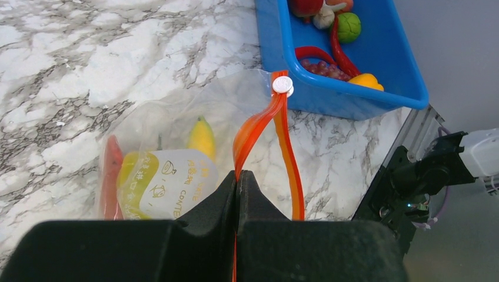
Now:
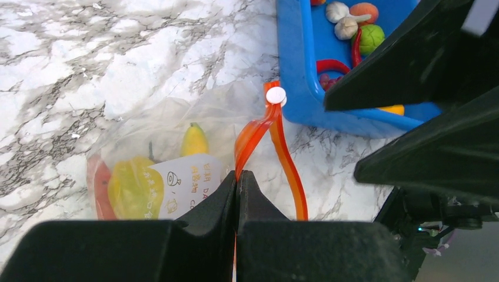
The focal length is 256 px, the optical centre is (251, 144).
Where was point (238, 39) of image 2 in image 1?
[218, 30]
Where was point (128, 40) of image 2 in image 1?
[110, 32]
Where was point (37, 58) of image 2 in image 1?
[19, 50]
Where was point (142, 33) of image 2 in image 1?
[123, 26]
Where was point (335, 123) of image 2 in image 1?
[319, 105]
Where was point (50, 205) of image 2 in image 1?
[37, 190]
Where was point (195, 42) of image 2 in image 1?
[176, 33]
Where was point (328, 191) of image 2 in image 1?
[316, 171]
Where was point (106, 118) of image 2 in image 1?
[91, 106]
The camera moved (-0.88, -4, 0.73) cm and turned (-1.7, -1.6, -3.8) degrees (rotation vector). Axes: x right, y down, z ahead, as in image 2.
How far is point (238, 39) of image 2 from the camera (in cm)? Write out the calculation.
Same point in image 1: (218, 30)
Lens distortion: small
Corrected for the turn = (218, 30) rotated by (1.7, 1.6, 3.8) degrees = (233, 19)
Shift in y = 19 - 39 = -20 px
Pixels from centre = 19 - 144 = -125 px
Depth = (focal length × move down - pixels from centre × move ahead) / shift = (256 × (-4) - (-125) × 0.73) / (-20) = (-1024 - (-91.25)) / (-20) = -932.75 / (-20) = 46.6 cm
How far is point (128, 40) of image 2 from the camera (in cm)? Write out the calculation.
Same point in image 1: (110, 32)
Lens distortion: small
Corrected for the turn = (110, 32) rotated by (1.7, 1.6, 3.8) degrees = (125, 16)
Shift in y = 16 - 40 = -24 px
Pixels from centre = 16 - 144 = -128 px
Depth = (focal length × move down - pixels from centre × move ahead) / shift = (256 × (-4) - (-128) × 0.73) / (-24) = (-1024 - (-93.44)) / (-24) = -930.56 / (-24) = 38.8 cm
